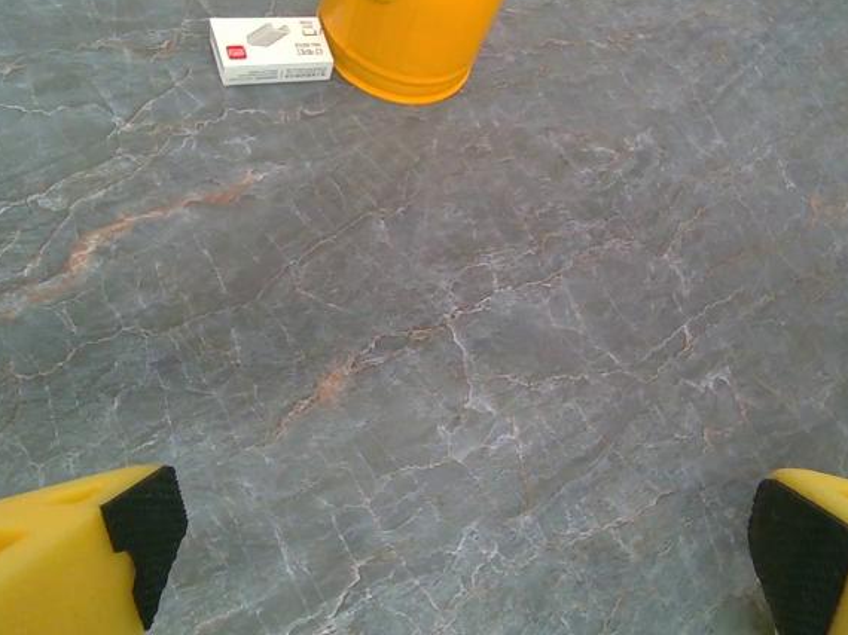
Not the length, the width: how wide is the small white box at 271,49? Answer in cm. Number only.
3.3

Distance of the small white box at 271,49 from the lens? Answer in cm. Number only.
28.9

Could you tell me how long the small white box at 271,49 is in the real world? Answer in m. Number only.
0.055

